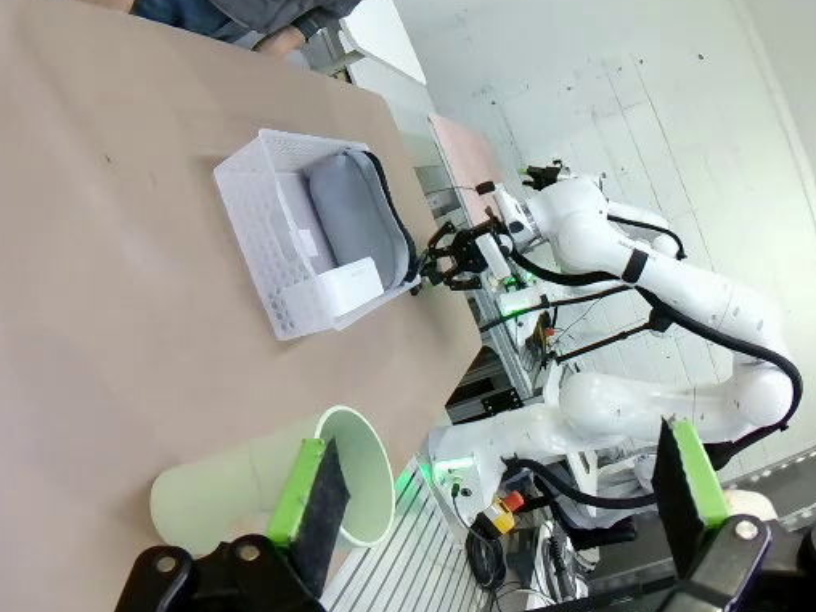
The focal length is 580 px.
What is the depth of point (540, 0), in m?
3.114
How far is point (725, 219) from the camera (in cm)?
308.1
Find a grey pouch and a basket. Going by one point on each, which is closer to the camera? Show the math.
Grey pouch: pixel (349, 190), depth ≈ 73.2 cm
Basket: pixel (264, 185), depth ≈ 54.8 cm
Compare the depths: 54.8 < 73.2
Answer: basket
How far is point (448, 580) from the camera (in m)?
0.986
